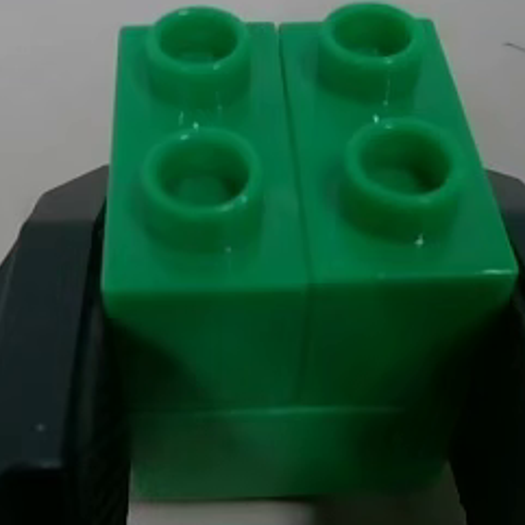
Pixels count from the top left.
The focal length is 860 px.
* **approx. length of the green cube located at (203,284):** 4cm.
* **the green cube located at (203,284) depth (from camera):** 7cm.
